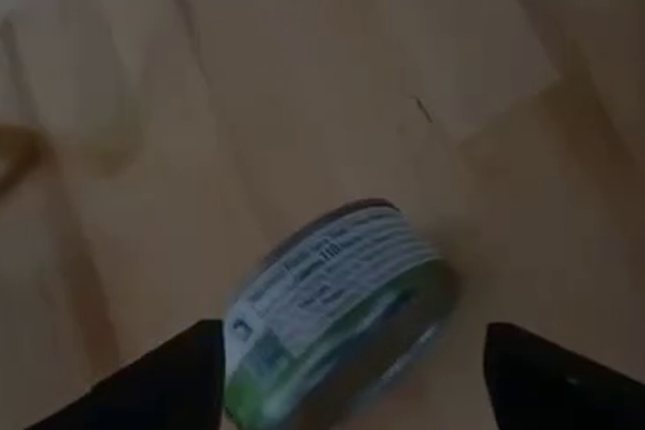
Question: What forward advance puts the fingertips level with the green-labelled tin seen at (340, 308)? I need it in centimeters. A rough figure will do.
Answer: 3cm

